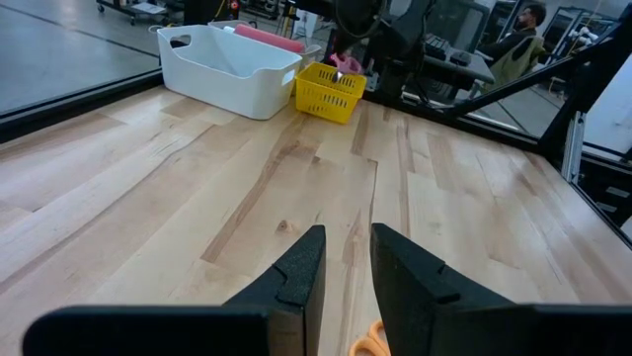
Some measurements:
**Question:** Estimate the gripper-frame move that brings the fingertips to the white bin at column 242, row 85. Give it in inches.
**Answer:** Left 4.7 inches, then up 1.1 inches, then forward 14.7 inches

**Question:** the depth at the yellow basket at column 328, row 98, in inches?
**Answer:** 20.6 inches

